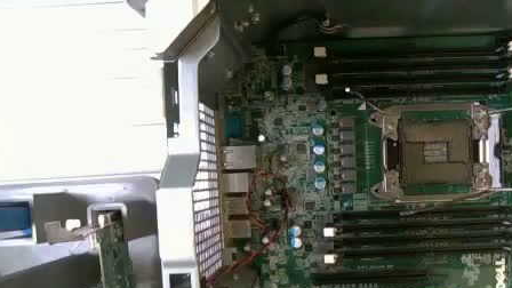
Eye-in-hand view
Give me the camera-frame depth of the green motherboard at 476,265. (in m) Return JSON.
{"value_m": 0.365}
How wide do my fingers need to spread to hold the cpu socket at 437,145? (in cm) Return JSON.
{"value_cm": 9.1}
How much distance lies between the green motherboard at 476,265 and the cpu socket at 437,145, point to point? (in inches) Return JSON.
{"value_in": 4.1}
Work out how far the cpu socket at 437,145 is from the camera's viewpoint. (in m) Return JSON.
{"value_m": 0.354}
